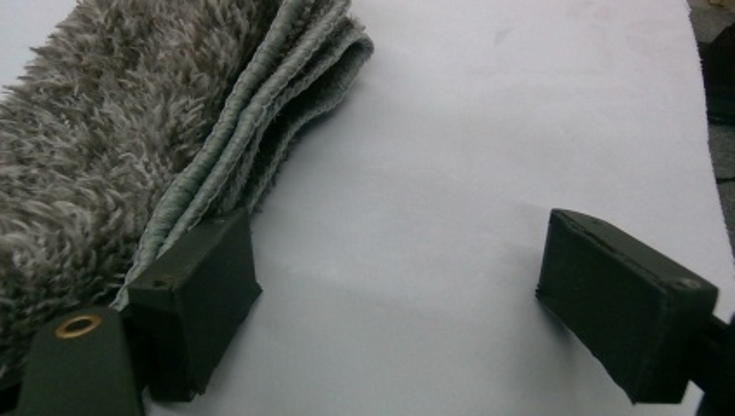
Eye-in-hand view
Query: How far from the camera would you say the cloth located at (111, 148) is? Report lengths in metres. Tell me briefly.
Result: Estimated at 0.100 meters.
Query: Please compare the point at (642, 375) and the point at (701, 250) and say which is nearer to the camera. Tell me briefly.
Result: Closer: the point at (642, 375)
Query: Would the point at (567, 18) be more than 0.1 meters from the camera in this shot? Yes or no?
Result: Yes.
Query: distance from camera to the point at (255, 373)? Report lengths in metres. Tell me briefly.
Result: 0.094 meters, roughly.
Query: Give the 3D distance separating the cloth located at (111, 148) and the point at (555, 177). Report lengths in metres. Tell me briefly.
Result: Roughly 0.130 meters.
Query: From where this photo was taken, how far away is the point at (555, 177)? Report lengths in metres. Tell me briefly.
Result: Around 0.119 meters.
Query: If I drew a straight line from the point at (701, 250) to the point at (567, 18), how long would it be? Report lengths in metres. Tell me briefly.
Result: roughly 0.104 meters
